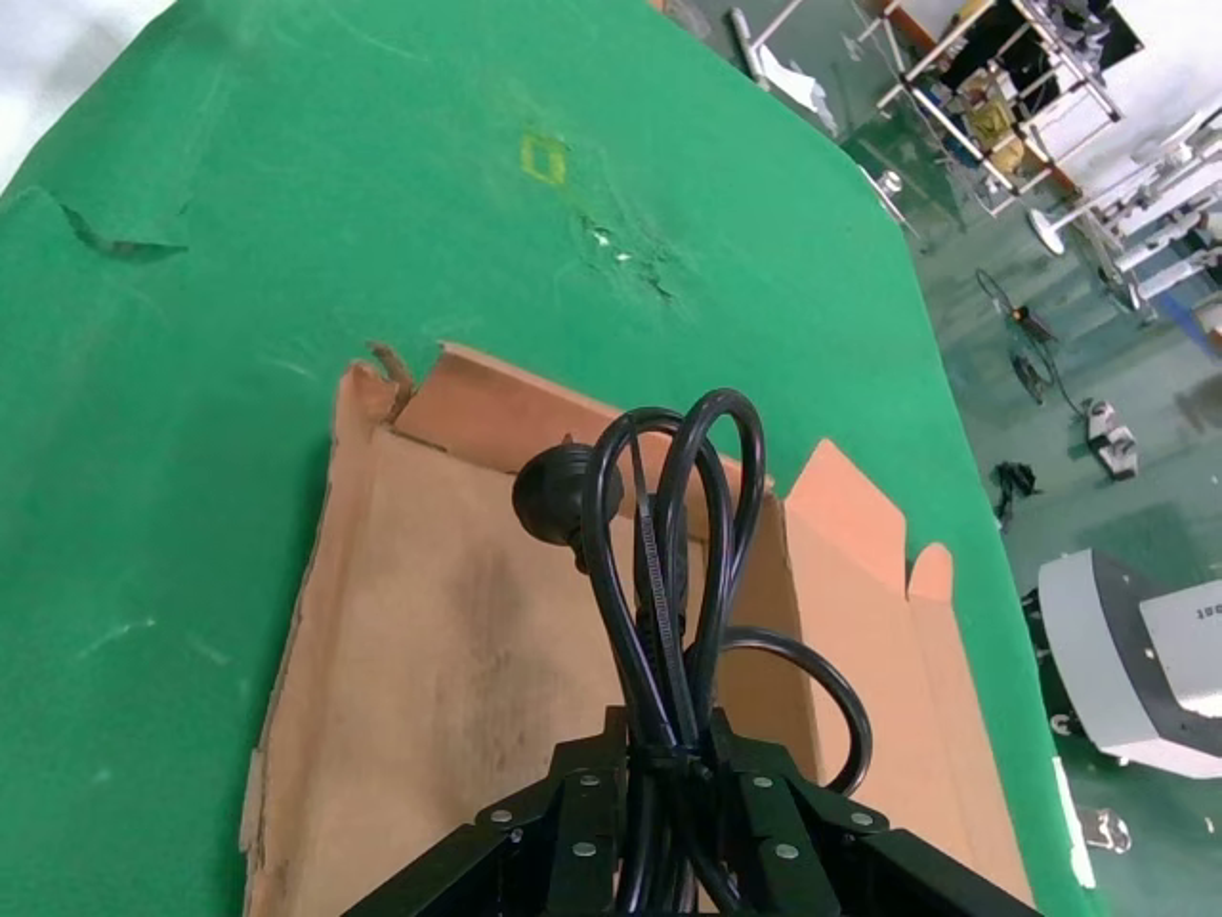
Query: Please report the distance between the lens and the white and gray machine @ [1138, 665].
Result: 187.8 cm
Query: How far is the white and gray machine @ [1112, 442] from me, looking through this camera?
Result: 338.2 cm
